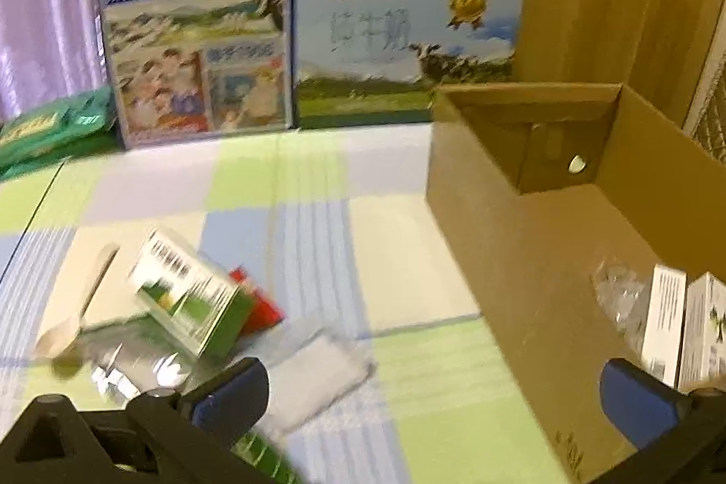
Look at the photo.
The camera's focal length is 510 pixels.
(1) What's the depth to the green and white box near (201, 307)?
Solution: approximately 0.338 m
